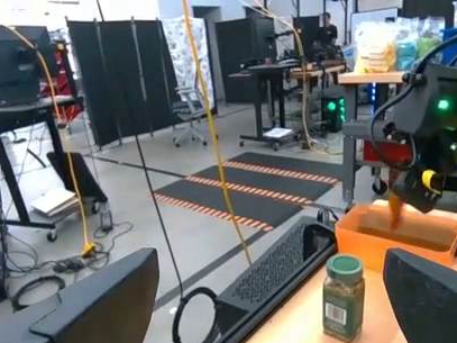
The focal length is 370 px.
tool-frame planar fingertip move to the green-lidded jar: 0.118 metres right / 0.189 metres down
